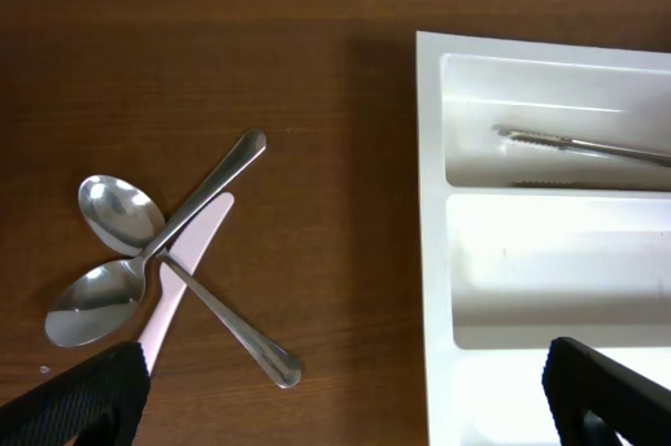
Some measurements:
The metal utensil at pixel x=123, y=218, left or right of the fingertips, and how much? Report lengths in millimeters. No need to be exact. left by 151
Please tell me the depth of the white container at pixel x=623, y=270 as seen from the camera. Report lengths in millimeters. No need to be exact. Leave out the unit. 326
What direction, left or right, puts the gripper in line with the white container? right
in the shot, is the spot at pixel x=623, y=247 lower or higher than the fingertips Higher
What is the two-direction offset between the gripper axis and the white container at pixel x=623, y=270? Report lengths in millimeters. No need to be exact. right by 214; down by 111
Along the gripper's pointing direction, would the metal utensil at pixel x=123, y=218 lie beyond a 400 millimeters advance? Nope
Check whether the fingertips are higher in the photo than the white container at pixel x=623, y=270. Nope
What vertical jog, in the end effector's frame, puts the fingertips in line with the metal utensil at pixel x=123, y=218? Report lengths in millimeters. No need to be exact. down by 55
